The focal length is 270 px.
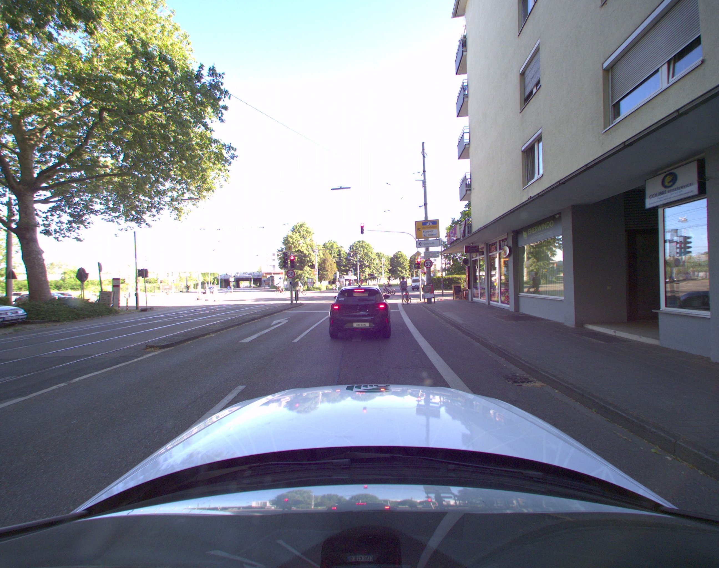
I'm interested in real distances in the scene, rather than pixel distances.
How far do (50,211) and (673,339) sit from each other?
29299 mm

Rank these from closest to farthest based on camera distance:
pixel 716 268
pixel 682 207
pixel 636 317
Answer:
1. pixel 716 268
2. pixel 682 207
3. pixel 636 317

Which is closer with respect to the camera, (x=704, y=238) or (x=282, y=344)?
(x=704, y=238)

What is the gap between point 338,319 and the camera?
715 cm

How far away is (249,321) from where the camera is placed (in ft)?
35.0

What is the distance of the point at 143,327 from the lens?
9.95m

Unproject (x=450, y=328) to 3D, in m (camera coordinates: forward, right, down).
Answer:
(8.68, 2.77, 1.46)

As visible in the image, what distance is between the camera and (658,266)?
495 cm

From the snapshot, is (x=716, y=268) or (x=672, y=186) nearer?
(x=716, y=268)

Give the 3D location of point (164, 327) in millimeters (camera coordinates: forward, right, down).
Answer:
(9936, -7376, 1637)

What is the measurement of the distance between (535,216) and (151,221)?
87.1 ft

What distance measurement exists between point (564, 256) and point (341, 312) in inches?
247

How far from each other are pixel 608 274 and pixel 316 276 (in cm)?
5169

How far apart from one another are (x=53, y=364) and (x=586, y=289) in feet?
39.8

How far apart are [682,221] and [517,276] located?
5.71 metres

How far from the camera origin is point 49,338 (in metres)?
8.42

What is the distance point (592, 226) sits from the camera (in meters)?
6.99

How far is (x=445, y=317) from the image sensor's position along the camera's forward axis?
1013 cm

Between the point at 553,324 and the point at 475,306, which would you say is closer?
the point at 553,324

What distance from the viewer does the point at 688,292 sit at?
4411 mm

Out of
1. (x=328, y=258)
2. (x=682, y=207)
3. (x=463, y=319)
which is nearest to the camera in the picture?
(x=682, y=207)

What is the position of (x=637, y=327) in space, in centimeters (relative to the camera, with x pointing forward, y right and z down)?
(609, 619, 101)

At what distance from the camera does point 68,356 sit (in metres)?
5.97
